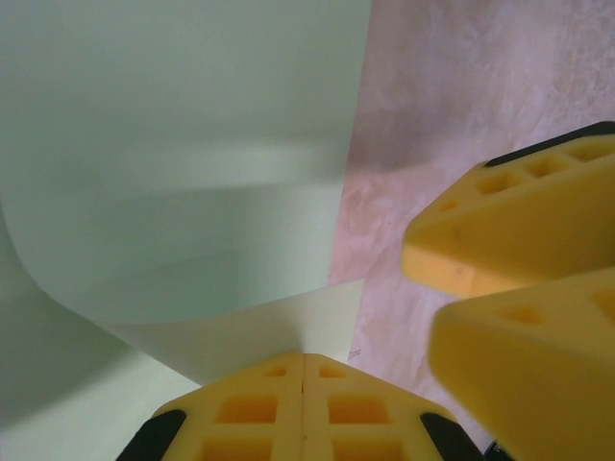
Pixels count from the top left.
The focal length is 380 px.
### Find the real distance, not the image one, between the surface at (x=490, y=105) and the surface at (x=124, y=108). Measure in centimeters.
About 18.3 cm.

### From this vantage point, how far off is the surface at (x=490, y=105) in centimeters?
About 19.6 cm.

### Of the surface at (x=124, y=108) and the surface at (x=344, y=35), which sits deeper in the scene?
The surface at (x=344, y=35).

### Tell me the distance from the viewpoint to the surface at (x=100, y=422). Measure in centimeters.
About 9.4 cm.

### Which object lies further away from the lens, the surface at (x=401, y=326) or the surface at (x=417, y=27)?
The surface at (x=401, y=326).

